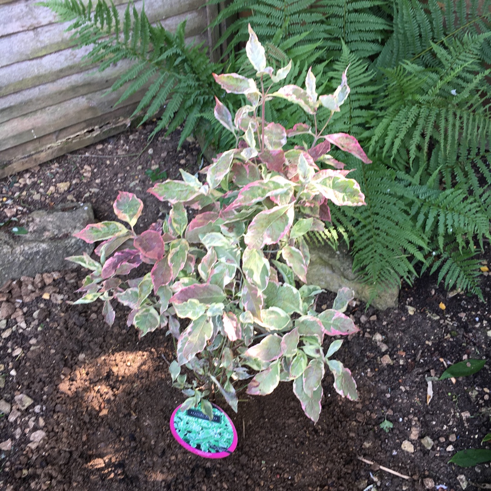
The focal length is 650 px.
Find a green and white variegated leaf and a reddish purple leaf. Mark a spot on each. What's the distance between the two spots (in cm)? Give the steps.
Green and white variegated leaf: pixel (308, 401), depth ≈ 85.9 cm
Reddish purple leaf: pixel (348, 145), depth ≈ 80.9 cm
Difference in the image plane ≈ 33.4 cm
Depth difference = 85.9 - 80.9 = 5.0 cm
Total distance = √(difference in the image plane² + depth difference²) = √(33.4² + 5.0²) = 33.8 cm
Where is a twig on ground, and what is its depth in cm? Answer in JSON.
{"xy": [384, 468], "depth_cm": 107.4}
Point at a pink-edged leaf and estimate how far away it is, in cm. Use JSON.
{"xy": [102, 232], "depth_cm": 83.7}
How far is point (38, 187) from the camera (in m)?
1.562
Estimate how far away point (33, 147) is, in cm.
160.7
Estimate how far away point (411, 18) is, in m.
1.292
